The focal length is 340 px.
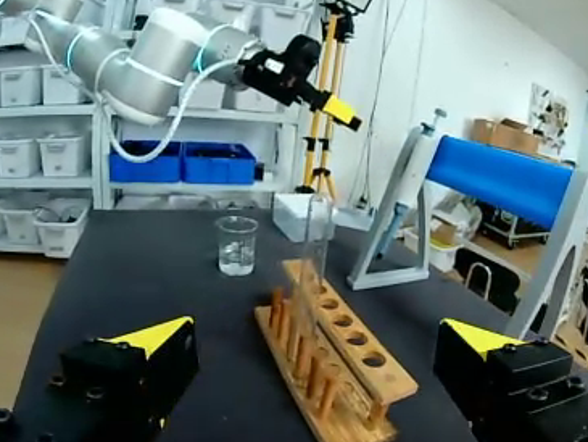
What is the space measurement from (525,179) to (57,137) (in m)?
2.11

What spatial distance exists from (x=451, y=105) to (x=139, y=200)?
292.3cm

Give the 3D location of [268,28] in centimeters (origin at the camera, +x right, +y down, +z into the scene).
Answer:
(-16.5, -110.1, 172.9)

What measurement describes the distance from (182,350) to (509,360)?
0.09 meters

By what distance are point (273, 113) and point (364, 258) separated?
153.7 cm

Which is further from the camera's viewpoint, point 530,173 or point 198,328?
point 198,328

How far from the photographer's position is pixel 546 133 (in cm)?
363.8

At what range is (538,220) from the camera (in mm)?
289

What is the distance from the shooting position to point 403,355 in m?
0.39

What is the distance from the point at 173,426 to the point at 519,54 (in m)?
4.55

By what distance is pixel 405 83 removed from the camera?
2723mm

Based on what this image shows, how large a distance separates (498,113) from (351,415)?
399.9 cm

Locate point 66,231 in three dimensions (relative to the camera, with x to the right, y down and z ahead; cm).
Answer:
(-127.9, 7.4, 160.0)

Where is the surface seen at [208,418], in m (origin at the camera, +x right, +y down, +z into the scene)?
(-0.085, 0.191, 0.282)

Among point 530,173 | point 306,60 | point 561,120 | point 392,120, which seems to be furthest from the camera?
point 561,120

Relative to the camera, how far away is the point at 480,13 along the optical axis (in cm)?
271.8

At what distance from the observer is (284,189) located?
2.12 metres

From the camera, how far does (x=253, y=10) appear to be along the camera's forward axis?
5.515 feet

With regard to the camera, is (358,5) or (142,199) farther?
(142,199)

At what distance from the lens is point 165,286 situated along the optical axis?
0.49 meters

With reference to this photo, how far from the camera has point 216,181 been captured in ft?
6.14

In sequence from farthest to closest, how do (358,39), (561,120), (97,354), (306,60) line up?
(561,120), (358,39), (306,60), (97,354)
